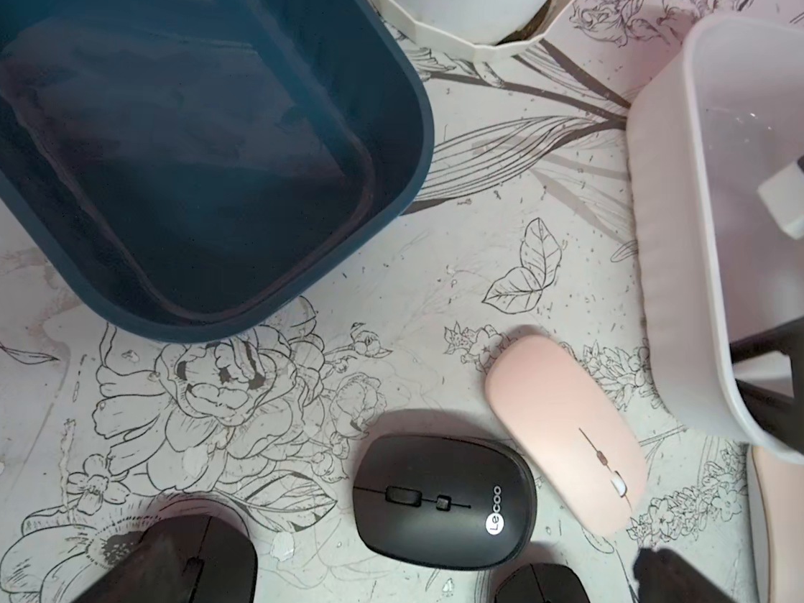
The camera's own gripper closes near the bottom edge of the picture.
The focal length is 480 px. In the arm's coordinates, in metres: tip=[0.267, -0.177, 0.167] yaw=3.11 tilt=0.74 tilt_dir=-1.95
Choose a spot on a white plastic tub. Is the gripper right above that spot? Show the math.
White plastic tub: at (668, 236)
Going straight down, the gripper lands at: (316, 479)
Offset right in the image ≈ 0.198 m
Offset up in the image ≈ 0.124 m
Image right, in the arm's axes = (cos(yaw), sin(yaw)) = (cos(3.11), sin(3.11)) = (-1.000, 0.032)
Image up, in the arm's axes = (-sin(yaw), cos(yaw)) = (-0.032, -1.000)
Move = offset right × image right + offset up × image up = 0.198 × (-1.000, 0.032) + 0.124 × (-0.032, -1.000) = (-0.202, -0.118) m
Goal = tip + move = (0.267, -0.177) + (-0.202, -0.118) = (0.065, -0.295) m
Length of the move = √((-0.202)² + (-0.118)²) = 0.234 m
Lined up (within 0.02 m)? 0.234 ≥ 0.02, so no
